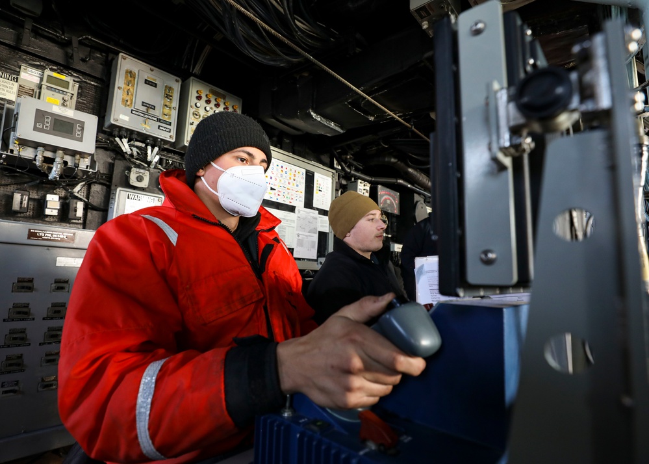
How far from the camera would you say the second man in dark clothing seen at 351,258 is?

about 152.8 centimetres

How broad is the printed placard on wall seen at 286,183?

about 28.7 centimetres

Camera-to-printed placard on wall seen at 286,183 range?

about 218.2 centimetres

